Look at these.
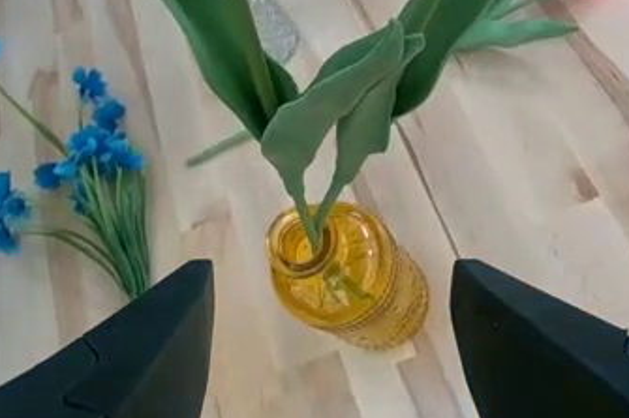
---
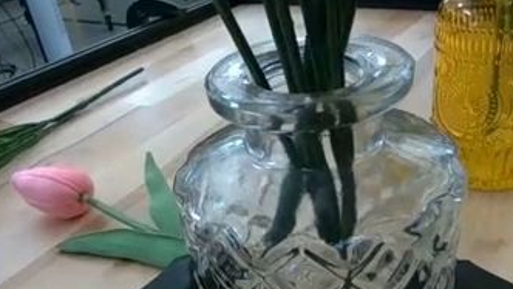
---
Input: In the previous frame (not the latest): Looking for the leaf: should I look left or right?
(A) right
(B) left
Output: A
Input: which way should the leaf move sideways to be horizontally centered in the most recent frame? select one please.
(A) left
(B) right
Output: B
